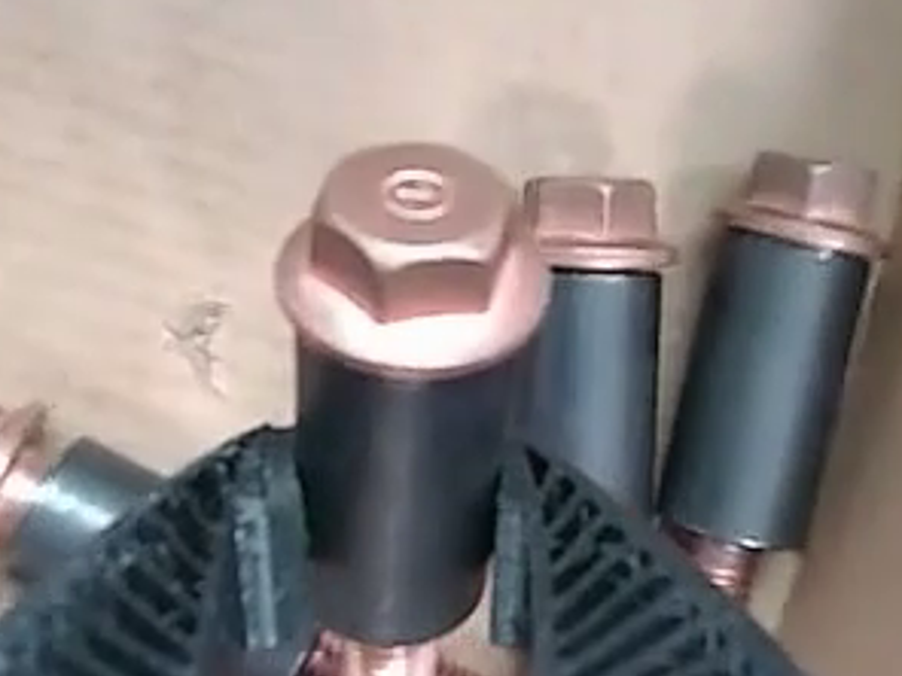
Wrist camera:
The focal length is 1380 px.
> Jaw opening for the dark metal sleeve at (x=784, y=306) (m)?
0.017 m
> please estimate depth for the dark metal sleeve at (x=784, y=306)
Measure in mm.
155 mm
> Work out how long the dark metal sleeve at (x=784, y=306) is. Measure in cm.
3.4 cm
